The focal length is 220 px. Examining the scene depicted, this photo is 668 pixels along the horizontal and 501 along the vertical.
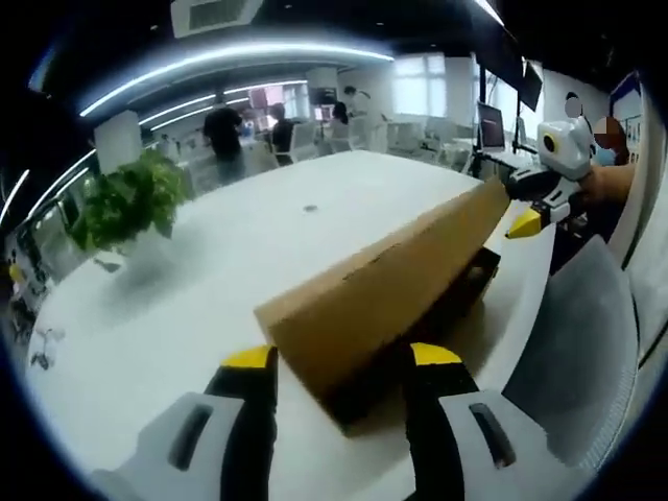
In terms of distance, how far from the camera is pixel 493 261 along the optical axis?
10.38 inches

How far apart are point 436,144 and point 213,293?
5.026 m

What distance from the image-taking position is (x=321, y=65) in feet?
14.912

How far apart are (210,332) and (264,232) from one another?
302 millimetres

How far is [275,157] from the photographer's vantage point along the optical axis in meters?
2.624

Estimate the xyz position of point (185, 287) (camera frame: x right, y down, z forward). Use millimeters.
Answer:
(-335, 82, 381)

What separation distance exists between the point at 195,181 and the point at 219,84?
3.253m

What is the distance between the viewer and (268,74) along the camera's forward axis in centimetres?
402.3

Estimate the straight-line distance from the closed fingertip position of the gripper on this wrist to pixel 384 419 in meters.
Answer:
0.160

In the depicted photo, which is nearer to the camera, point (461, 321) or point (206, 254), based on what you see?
point (461, 321)

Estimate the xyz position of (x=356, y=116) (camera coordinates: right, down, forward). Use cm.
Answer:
(24.0, -221.2, 321.1)

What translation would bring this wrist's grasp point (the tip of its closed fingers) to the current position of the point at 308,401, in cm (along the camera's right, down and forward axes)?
(-3.7, 12.8, 8.8)

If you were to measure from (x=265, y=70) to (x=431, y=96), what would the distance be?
13.310ft

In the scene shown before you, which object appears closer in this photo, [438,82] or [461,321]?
[461,321]

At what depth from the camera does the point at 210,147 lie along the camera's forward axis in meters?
2.457

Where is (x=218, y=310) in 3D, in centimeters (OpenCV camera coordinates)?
(-21.6, 10.8, 33.3)

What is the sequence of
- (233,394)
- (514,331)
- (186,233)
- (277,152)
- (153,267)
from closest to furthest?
(233,394) → (514,331) → (153,267) → (186,233) → (277,152)

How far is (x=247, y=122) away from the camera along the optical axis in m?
2.916

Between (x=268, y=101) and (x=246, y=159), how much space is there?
1058 millimetres

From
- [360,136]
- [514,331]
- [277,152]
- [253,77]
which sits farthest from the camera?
[253,77]

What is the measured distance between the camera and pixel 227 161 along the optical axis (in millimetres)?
2372

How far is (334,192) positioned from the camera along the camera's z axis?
2.353 ft

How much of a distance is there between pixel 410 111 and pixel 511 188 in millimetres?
5430

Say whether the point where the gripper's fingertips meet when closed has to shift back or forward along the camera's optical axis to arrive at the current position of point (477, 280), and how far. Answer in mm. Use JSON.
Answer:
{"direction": "forward", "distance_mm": 136}

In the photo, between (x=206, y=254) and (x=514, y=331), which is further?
(x=206, y=254)

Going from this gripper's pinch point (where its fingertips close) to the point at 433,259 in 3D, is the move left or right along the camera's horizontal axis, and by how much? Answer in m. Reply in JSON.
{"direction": "right", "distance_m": 0.060}

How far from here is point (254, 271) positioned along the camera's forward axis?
1.357ft
